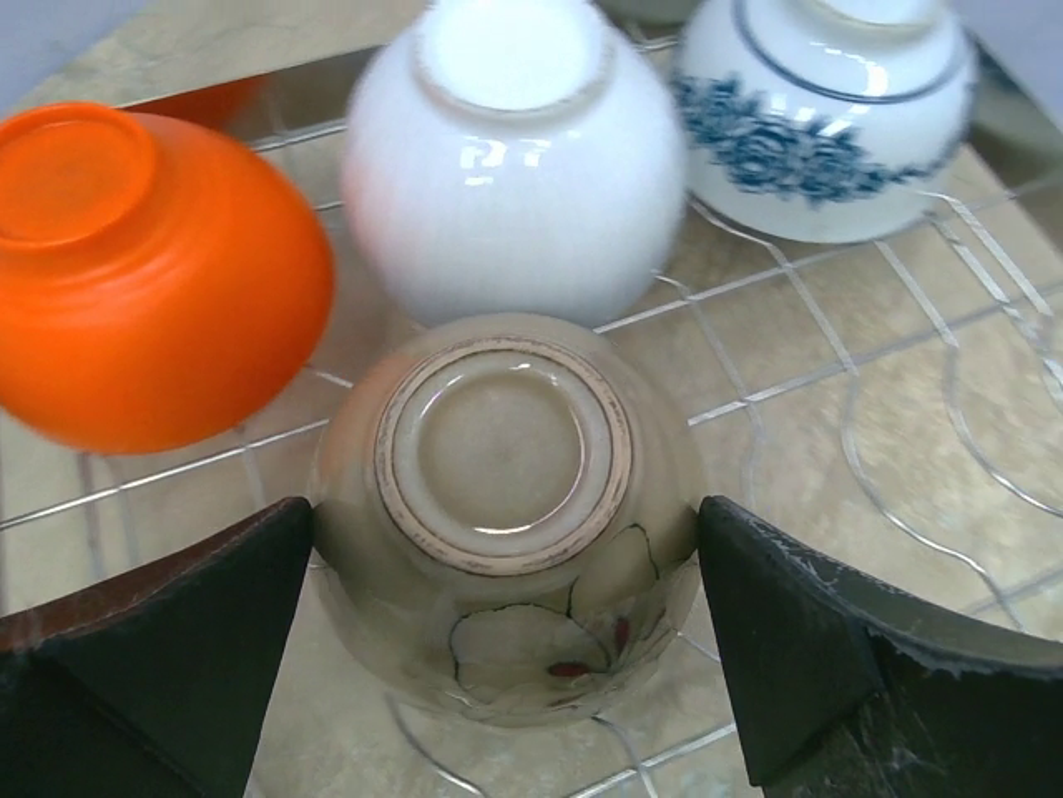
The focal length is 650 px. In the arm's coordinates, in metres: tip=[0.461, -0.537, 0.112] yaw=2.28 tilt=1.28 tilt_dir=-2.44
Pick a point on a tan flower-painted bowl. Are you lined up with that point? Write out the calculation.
Tan flower-painted bowl: pixel (507, 481)
Going straight down, the gripper lands at: (504, 513)
Gap right in the picture ~ 0.001 m
Gap up in the picture ~ 0.000 m
Picture right, in the arm's axes = (cos(yaw), sin(yaw)) = (cos(2.28), sin(2.28)) = (-0.651, 0.759)
Picture up, in the arm's axes = (-sin(yaw), cos(yaw)) = (-0.759, -0.651)
Move = gap right * picture right + gap up * picture up = 0.001 * (-0.651, 0.759) + 0.000 * (-0.759, -0.651) = (-0.001, 0.001) m
Goal = tip + move = (0.461, -0.537) + (-0.001, 0.001) = (0.460, -0.536) m
Distance to move = sqrt((-0.001)**2 + 0.001**2) = 0.001 m
Lined up (within 0.02 m)? 0.001 < 0.02, so yes
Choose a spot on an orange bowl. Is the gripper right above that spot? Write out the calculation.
Orange bowl: pixel (168, 265)
Going straight down, the gripper lands at: (504, 513)
Gap right in the picture ~ -0.085 m
Gap up in the picture ~ 0.060 m
Picture right, in the arm's axes = (cos(yaw), sin(yaw)) = (cos(2.28), sin(2.28)) = (-0.651, 0.759)
Picture up, in the arm's axes = (-sin(yaw), cos(yaw)) = (-0.759, -0.651)
Move = gap right * picture right + gap up * picture up = -0.085 * (-0.651, 0.759) + 0.060 * (-0.759, -0.651) = (0.010, -0.104) m
Goal = tip + move = (0.461, -0.537) + (0.010, -0.104) = (0.471, -0.641) m
Distance to move = sqrt(0.010**2 + (-0.104)**2) = 0.104 m
Lined up (within 0.02 m)? 0.104 >= 0.02, so no
